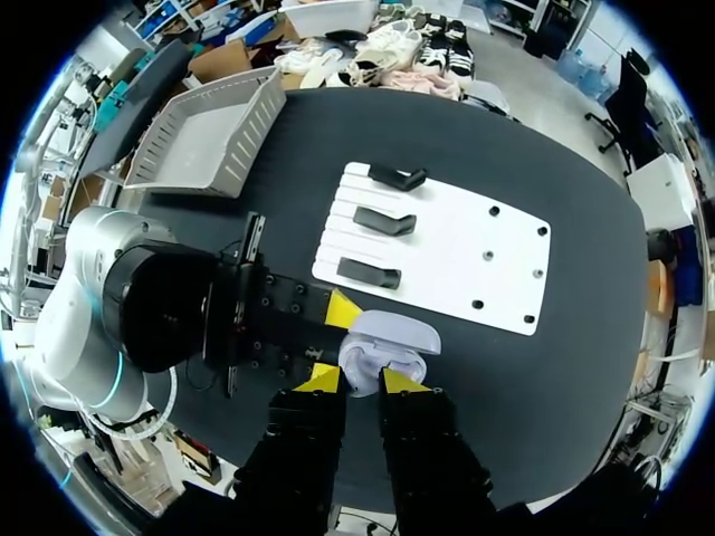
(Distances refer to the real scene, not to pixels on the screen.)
Operator: Tell me the distance between the spot at pixel (487,422) and the spot at pixel (316,342). No need to be exact. Don't use digits.
Robot: Twenty-six centimetres
Operator: What distance separates the spot at pixel (451,337) from the camera? No need to be exact. Don't use digits.
Robot: Twenty-six centimetres
Operator: camera to the spot at pixel (527,169) distance pls
No need to be exact. Don't use digits.
Robot: Twenty-seven centimetres
Operator: How far is the spot at pixel (188,433) located from the spot at pixel (479,299)? No need to be exact. Don't use digits.
Robot: Fifty-six centimetres
Operator: The spot at pixel (188,433) — depth? No need to be exact. Don't use digits.
Robot: Thirty centimetres
Operator: What's the depth to the spot at pixel (487,422)? No need to be exact. Don't use digits.
Robot: Twenty-five centimetres
